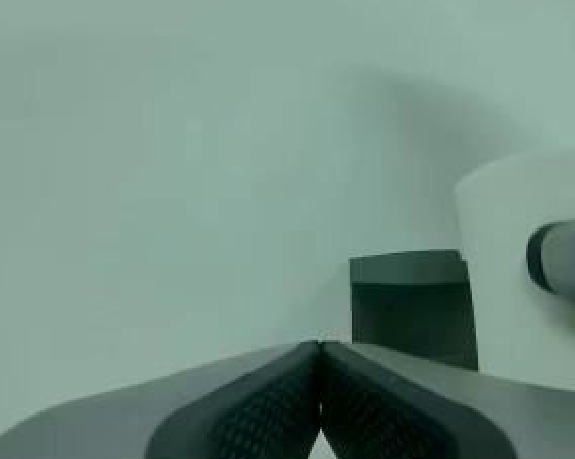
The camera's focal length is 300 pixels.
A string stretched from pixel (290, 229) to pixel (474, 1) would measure 51.5 centimetres.
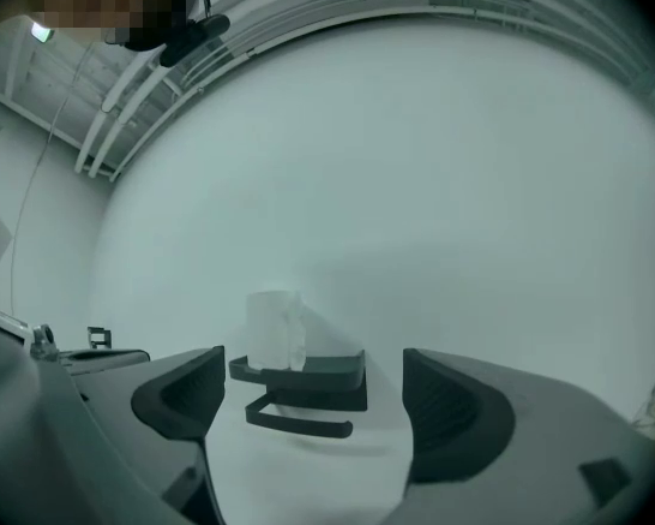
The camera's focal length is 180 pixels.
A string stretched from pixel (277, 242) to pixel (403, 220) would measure 22.9 centimetres.
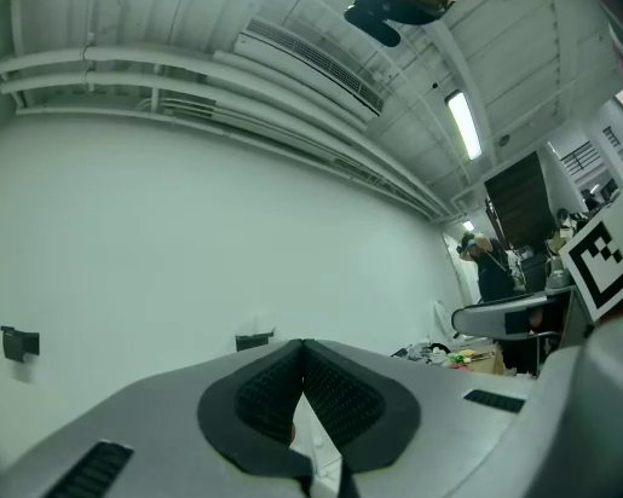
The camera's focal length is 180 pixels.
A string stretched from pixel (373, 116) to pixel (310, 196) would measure 103.9 centimetres.
